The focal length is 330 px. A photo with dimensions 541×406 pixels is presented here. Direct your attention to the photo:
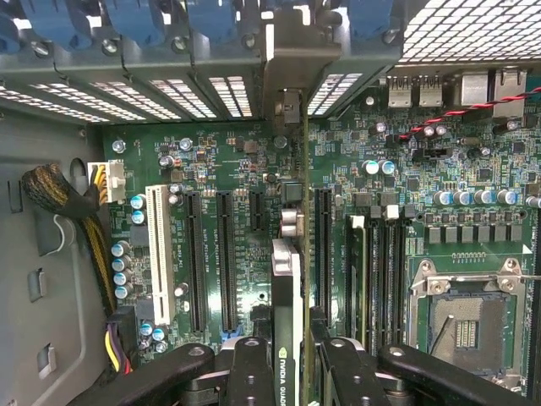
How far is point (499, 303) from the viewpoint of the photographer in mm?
218

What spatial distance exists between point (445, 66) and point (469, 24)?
4.8 centimetres

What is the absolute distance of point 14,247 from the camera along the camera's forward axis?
0.471 feet

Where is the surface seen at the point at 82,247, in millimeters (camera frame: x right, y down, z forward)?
(-111, 24, 195)

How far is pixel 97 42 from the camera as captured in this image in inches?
3.75

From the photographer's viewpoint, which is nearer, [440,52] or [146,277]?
[440,52]

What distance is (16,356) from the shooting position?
0.470 ft

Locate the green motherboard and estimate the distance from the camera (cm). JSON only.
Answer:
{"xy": [211, 253], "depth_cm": 21.5}

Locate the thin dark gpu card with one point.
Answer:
(286, 287)

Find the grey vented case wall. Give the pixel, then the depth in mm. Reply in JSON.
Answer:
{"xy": [169, 92], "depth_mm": 130}

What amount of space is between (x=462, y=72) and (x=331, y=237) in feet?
0.386

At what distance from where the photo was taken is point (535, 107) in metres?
0.207

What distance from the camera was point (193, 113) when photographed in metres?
0.178

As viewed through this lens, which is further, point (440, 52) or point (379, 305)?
point (379, 305)

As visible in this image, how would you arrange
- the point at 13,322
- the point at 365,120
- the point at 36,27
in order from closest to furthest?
the point at 36,27
the point at 13,322
the point at 365,120

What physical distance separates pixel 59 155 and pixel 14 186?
36 millimetres

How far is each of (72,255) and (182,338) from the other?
0.088 meters

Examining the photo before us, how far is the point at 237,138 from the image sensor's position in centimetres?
20.8

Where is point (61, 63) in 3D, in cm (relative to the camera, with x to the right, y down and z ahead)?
(-6.2, -4.2, 9.7)

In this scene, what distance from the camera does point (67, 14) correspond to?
84mm
